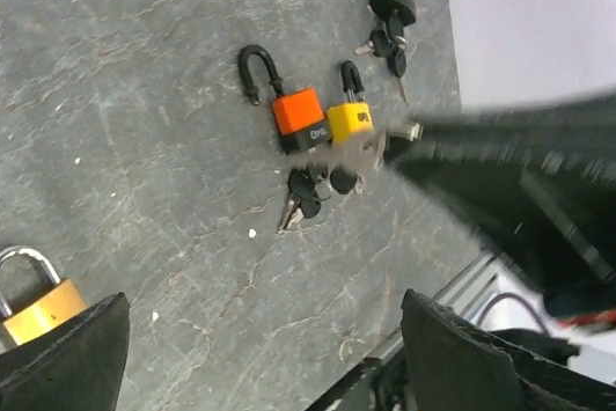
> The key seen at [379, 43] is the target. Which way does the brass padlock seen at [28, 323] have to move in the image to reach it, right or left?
right
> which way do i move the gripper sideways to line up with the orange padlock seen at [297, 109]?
right
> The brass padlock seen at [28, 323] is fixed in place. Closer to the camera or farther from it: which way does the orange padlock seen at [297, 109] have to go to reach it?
closer
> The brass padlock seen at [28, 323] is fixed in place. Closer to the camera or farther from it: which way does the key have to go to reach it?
closer
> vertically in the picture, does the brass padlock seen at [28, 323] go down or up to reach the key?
up
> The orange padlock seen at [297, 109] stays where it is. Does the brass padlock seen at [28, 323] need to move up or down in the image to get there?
up
